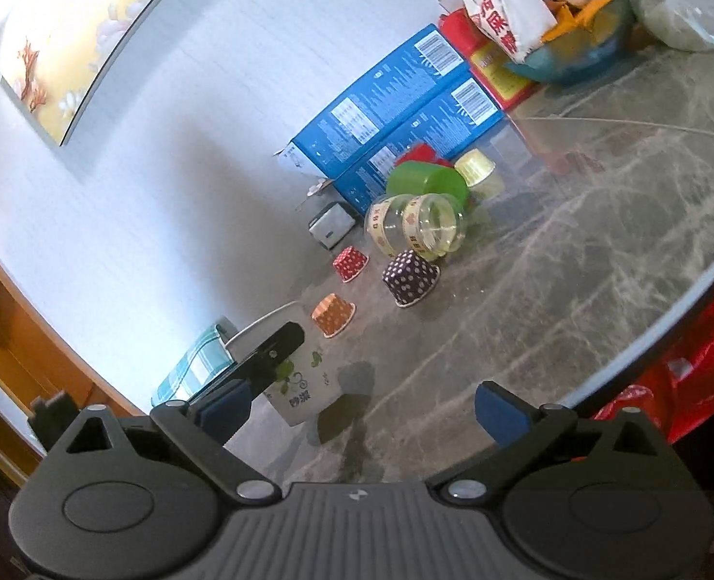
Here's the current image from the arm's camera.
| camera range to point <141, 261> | 37.3 inches |
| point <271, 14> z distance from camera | 26.3 inches |
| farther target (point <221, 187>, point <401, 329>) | point <221, 187> |
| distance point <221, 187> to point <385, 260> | 23.8 inches |
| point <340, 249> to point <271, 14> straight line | 24.2 inches |
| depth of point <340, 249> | 27.6 inches |
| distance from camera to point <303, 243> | 36.0 inches |
